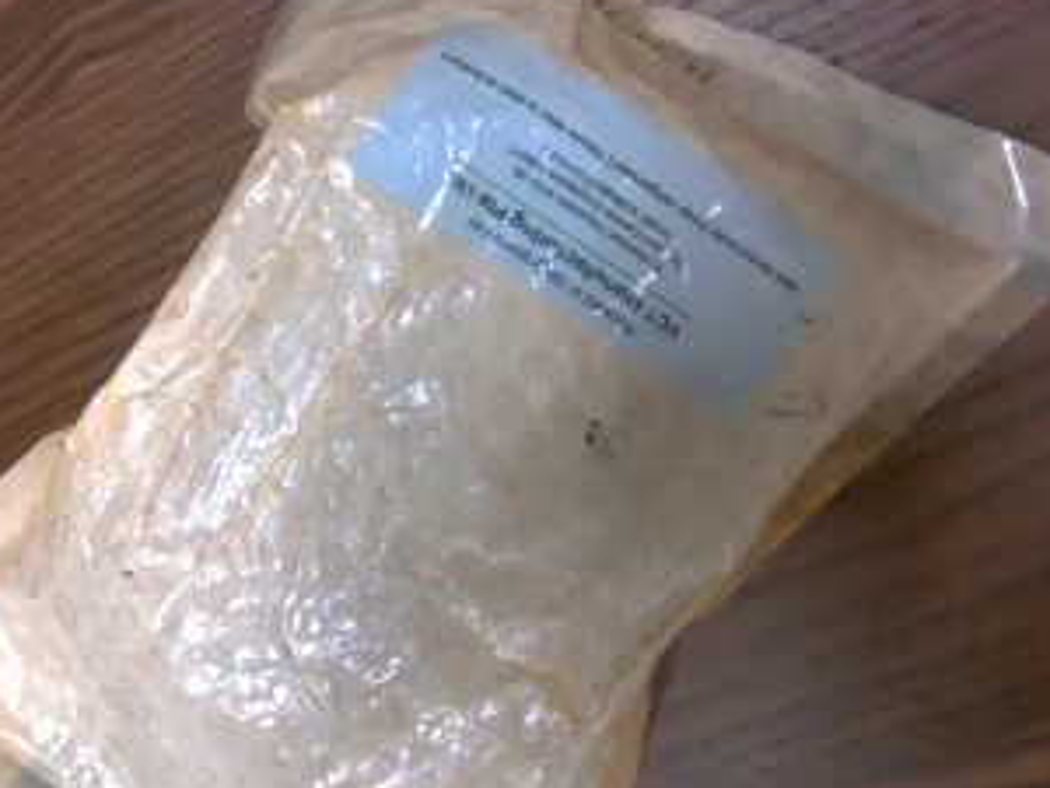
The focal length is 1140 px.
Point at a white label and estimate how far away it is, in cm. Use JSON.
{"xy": [533, 166], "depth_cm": 18.3}
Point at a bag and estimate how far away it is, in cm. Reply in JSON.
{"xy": [610, 264], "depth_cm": 18.8}
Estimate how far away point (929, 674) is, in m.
0.22
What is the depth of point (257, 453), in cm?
19.7
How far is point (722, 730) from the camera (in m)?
0.24
